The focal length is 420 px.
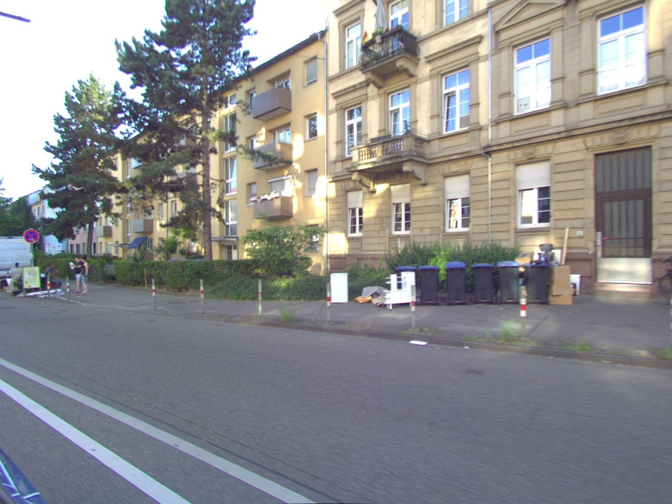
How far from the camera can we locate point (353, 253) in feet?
63.5

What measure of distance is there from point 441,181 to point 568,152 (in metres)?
4.50

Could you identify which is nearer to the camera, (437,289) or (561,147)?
(437,289)

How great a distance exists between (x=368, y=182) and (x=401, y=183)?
4.53 feet

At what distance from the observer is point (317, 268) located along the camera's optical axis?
2083 cm

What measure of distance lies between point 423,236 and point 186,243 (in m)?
21.1

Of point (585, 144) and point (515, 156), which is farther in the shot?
point (515, 156)

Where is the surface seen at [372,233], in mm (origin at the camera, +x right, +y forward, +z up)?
(1584, 18414, 790)

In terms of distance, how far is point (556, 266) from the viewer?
10.8 m

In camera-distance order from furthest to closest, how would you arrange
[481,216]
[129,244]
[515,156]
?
[129,244]
[481,216]
[515,156]

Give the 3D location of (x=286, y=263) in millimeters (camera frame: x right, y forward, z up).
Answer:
(-1936, 16311, -418)

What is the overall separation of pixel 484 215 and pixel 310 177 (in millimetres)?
9659

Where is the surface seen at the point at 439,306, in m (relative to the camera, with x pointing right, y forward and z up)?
(2.77, 11.27, -1.42)

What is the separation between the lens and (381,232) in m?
18.1

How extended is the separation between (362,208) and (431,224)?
12.0 ft

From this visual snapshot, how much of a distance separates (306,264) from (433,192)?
695 centimetres

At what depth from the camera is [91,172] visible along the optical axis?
34224 millimetres

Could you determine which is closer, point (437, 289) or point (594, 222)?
point (437, 289)

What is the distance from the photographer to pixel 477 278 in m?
11.3

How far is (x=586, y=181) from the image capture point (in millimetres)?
12394

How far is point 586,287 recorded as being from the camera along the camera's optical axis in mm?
12297

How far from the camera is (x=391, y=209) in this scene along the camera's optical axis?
58.9 feet

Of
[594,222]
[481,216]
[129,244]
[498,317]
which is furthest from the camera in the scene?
[129,244]
